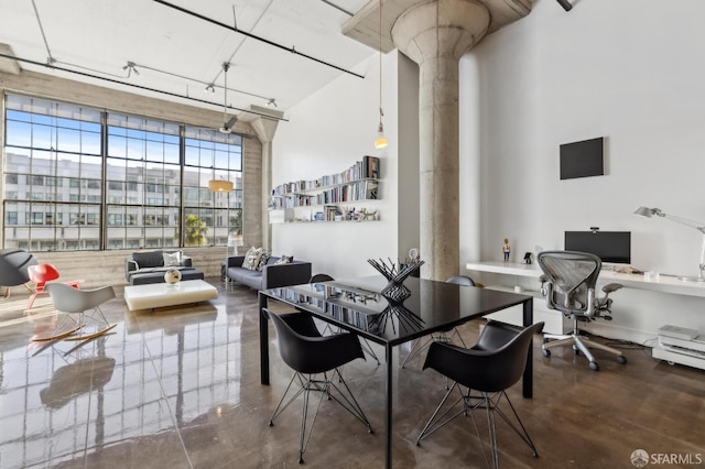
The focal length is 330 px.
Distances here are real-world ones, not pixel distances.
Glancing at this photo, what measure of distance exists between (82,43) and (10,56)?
1.14 metres

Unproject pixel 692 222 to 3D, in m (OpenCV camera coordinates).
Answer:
(3.43, -0.12, 3.35)

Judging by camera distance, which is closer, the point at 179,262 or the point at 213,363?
the point at 213,363

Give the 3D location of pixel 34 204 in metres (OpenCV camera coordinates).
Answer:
(-6.43, -0.61, 6.72)

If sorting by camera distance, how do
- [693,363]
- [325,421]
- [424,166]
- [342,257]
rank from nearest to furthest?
[325,421], [693,363], [424,166], [342,257]

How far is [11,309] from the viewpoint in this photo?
17.0 ft

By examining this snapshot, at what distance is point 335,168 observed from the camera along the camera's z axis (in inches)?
268

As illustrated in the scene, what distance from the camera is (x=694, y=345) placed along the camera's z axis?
3.00 metres

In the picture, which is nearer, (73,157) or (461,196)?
(461,196)

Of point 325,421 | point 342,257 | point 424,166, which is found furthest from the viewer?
point 342,257

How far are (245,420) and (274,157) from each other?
25.4 ft

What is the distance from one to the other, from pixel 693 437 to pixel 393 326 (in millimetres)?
2031

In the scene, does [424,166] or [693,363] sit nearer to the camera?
[693,363]

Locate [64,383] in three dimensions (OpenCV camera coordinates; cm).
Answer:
(-239, 124, 276)

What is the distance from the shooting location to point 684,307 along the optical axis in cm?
345

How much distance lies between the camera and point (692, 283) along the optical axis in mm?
3006

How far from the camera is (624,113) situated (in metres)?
3.78

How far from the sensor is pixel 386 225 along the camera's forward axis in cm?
567

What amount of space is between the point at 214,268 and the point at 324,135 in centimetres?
451

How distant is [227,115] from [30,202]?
180 inches

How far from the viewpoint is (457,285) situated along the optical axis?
3.09 metres

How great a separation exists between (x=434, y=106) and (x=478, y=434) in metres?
4.10

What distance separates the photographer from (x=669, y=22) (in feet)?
11.4
